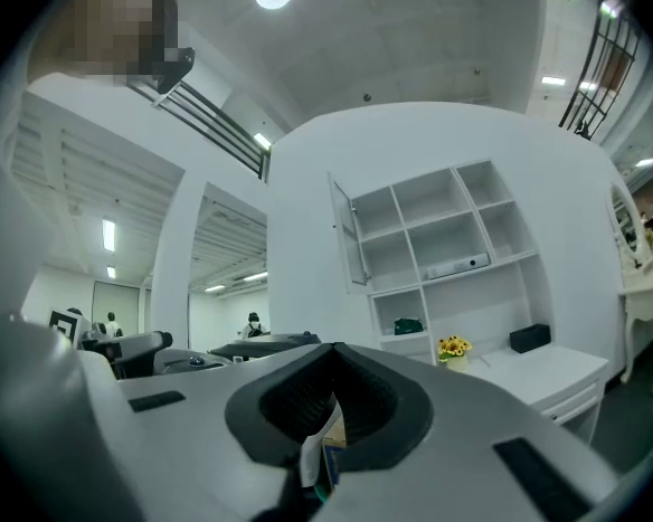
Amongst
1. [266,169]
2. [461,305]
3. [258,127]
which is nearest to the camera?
[461,305]

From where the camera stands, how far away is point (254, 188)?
175.8 centimetres

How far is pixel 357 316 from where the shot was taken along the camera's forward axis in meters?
1.161

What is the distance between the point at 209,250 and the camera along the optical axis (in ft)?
9.858

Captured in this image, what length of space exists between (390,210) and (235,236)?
95.89 inches

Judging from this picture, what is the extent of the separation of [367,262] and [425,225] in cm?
40.9

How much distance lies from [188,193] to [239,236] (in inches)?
63.74

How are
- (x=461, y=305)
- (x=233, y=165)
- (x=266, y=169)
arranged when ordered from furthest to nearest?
(x=266, y=169)
(x=233, y=165)
(x=461, y=305)

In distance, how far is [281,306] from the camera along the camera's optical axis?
1.500 m

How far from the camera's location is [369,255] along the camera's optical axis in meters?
1.167

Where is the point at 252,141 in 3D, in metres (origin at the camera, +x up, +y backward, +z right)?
(1.746, -2.070, -1.095)

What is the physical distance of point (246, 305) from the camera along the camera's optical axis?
553.3 cm

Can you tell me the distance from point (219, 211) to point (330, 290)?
1.797m

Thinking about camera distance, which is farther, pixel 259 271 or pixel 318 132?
pixel 259 271

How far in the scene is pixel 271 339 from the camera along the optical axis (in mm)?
957

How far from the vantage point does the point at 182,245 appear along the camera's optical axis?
98.9 centimetres

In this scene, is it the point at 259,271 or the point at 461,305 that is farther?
the point at 259,271

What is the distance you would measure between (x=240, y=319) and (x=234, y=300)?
0.829 metres

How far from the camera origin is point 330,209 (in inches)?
58.07

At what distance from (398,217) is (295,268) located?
958mm

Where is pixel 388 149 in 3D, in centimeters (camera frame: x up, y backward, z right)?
(103.2, -133.7, 56.4)

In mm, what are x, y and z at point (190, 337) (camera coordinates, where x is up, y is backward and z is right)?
(-2647, -4740, -4775)
